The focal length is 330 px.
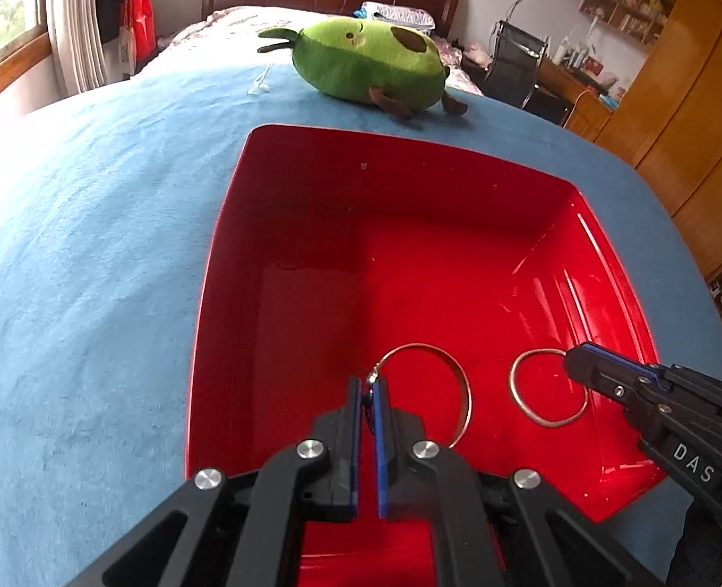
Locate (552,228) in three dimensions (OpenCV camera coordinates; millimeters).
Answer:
(169, -59, 251)

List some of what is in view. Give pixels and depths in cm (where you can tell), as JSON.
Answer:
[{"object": "open red box", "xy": [215, 287], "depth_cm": 12.8}, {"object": "larger bangle", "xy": [464, 383]}]

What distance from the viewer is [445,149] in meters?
0.199

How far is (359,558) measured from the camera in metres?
0.120

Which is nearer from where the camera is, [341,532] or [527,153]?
[341,532]

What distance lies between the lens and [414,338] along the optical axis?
0.196 m

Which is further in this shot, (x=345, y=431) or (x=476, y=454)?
(x=476, y=454)

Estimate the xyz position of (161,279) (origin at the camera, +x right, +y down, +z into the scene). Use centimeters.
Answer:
(-12.7, -1.0, 18.1)

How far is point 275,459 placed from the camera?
2.79 inches

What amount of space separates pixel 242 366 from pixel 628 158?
2.133 meters

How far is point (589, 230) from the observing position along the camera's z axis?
20.9cm

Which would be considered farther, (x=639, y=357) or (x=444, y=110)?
(x=444, y=110)

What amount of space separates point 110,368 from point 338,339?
139mm

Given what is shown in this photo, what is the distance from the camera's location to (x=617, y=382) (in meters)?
0.114

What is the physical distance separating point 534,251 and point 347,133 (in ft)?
0.627

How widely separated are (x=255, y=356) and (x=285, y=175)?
0.116 m

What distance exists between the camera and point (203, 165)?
242 mm

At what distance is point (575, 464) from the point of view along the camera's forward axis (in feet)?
0.542
